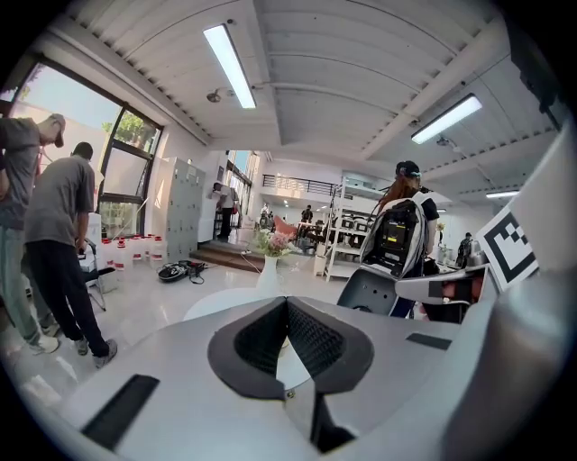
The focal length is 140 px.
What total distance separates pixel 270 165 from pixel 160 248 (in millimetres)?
5389

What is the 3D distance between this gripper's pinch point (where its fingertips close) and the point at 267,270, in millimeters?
468

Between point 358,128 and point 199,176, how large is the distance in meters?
3.152

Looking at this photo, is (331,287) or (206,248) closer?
(331,287)

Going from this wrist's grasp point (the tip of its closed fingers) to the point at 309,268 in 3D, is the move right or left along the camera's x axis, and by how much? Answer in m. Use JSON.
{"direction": "right", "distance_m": 0.554}

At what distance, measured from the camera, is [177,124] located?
177.6 cm

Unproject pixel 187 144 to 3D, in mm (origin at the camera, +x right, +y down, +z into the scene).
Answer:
(-2067, -1872, 2210)

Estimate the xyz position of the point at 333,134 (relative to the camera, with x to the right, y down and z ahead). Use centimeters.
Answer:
(95.8, -192.4, 223.7)

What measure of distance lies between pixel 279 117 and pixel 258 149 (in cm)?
106.6

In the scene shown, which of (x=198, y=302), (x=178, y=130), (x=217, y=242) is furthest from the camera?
(x=217, y=242)

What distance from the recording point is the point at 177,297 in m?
1.198

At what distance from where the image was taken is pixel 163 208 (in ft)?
5.749

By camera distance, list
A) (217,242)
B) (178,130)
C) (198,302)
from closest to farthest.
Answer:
(198,302) < (178,130) < (217,242)

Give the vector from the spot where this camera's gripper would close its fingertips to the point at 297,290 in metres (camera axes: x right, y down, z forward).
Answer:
(0.197, 0.826, 1.826)

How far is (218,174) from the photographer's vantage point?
143.85 inches

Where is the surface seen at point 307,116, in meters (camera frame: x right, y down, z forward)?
(0.399, -1.966, 1.865)

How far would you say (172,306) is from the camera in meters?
1.047

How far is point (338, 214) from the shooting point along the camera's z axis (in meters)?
2.366

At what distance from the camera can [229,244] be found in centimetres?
309.0

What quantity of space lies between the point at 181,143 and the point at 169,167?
0.856 meters

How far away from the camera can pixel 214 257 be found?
247.6 cm

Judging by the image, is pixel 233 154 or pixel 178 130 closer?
pixel 178 130

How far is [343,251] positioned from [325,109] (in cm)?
242.4

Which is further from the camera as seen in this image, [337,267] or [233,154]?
[233,154]

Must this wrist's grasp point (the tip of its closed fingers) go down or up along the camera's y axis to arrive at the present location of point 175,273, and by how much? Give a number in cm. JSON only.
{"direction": "down", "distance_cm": 51.2}

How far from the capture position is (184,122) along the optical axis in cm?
180.5

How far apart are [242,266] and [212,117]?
9.755 feet
